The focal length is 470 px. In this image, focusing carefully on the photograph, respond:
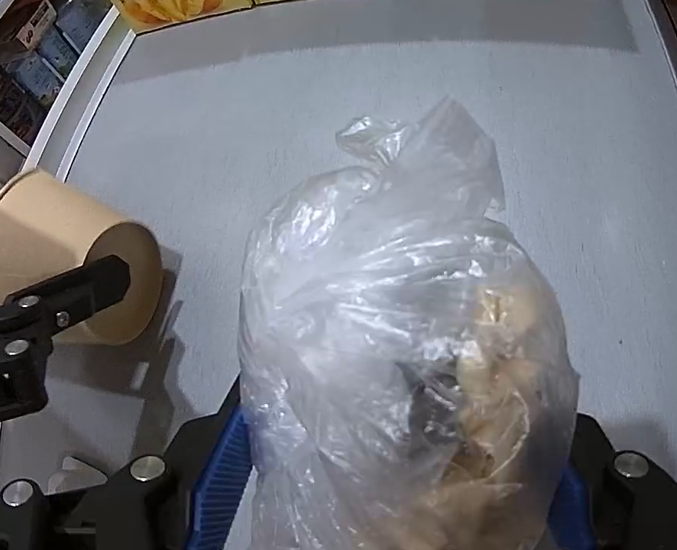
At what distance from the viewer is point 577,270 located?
0.161 meters

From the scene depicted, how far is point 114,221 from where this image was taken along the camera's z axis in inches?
6.80

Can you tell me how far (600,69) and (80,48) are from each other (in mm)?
765

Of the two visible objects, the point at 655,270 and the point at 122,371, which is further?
the point at 122,371

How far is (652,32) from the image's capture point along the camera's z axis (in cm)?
18.8

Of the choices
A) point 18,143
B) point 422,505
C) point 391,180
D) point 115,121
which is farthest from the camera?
point 18,143

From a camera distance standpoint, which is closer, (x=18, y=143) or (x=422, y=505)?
(x=422, y=505)

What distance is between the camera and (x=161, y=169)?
0.777 feet

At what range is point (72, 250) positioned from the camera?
0.164 m

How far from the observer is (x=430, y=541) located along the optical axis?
0.070 metres

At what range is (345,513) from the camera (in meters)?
0.076

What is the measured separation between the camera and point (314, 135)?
0.216 metres

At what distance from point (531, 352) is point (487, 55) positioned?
188mm

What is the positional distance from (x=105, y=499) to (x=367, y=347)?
0.179ft

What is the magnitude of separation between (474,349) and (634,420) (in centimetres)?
11.1

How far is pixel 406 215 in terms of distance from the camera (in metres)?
0.091

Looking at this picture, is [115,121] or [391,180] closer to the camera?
[391,180]

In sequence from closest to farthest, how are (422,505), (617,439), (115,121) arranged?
1. (422,505)
2. (617,439)
3. (115,121)

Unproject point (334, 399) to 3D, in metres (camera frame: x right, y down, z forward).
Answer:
(-0.001, 0.022, 0.080)

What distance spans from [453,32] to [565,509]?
0.227m

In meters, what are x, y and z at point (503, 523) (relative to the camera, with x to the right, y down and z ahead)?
(0.027, 0.043, 0.070)

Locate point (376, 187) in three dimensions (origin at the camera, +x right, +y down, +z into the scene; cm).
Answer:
(0.8, -1.8, 9.8)

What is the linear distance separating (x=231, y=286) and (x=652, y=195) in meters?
0.183
